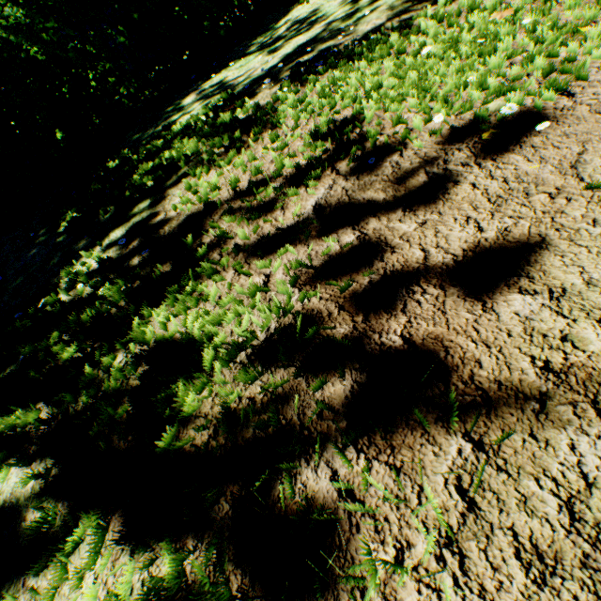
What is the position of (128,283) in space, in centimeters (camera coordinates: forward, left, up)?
(246, 141, 14)

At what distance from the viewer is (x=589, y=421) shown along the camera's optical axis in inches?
39.6

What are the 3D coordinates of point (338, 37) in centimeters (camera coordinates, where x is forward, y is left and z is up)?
(402, -51, 352)

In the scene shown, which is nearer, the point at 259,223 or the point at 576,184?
the point at 576,184

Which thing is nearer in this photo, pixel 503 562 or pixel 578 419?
pixel 503 562

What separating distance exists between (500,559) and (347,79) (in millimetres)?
3561

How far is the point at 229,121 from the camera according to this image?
355 centimetres

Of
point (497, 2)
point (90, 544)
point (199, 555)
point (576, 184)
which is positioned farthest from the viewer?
point (497, 2)

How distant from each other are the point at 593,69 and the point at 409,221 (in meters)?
1.41

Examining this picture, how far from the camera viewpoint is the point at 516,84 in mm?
1962

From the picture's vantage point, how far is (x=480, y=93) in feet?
6.98

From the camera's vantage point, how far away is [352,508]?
3.52 ft

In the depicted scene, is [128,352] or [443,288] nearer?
[443,288]

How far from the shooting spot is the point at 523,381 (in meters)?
1.14

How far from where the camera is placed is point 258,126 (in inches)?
123

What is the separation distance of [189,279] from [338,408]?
1515 mm

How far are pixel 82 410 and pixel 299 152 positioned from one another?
256 centimetres

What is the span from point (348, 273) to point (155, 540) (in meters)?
1.54

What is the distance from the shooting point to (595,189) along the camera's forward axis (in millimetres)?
1377

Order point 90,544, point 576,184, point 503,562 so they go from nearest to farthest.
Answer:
point 503,562, point 90,544, point 576,184

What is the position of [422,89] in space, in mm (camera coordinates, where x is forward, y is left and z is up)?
(2389, -967, 1676)

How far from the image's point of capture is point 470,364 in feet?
4.10

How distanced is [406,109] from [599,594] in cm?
284
